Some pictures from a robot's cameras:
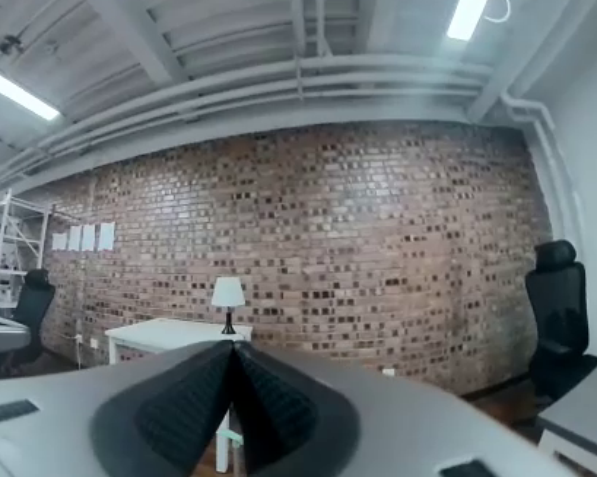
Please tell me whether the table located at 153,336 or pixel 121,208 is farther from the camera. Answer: pixel 121,208
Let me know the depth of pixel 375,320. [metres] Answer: approx. 1.52 m
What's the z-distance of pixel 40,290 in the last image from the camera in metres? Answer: approx. 0.98 m
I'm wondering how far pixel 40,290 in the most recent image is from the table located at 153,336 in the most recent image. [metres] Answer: approx. 1.27 m
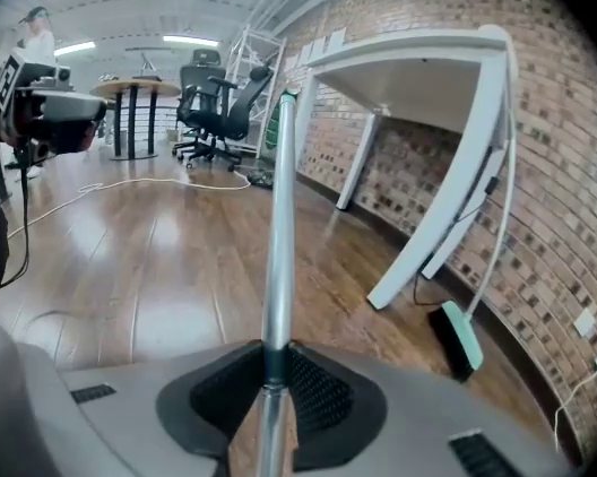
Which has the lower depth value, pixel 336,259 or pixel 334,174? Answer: pixel 336,259
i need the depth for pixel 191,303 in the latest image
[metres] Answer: approx. 0.29 m
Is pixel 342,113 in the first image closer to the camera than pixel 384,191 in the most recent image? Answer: no
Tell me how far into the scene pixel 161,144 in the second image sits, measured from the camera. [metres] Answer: approx. 2.38 m
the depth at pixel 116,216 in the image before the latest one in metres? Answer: approx. 1.60 m
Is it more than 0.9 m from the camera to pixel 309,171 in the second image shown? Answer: yes
